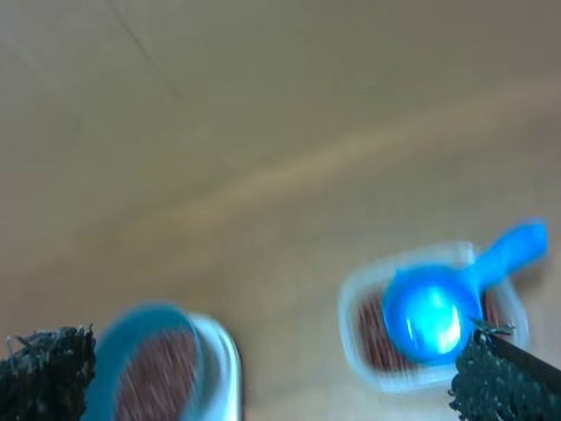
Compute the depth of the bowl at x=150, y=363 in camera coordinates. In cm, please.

46.8 cm

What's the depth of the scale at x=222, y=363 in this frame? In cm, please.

44.7 cm

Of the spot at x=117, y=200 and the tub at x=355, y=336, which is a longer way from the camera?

the spot at x=117, y=200

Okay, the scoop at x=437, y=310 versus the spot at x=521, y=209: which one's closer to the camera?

the scoop at x=437, y=310

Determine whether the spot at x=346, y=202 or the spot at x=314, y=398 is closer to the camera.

the spot at x=314, y=398

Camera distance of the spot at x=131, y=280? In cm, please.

64.2 cm

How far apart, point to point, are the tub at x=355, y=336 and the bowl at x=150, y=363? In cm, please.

25.9 cm

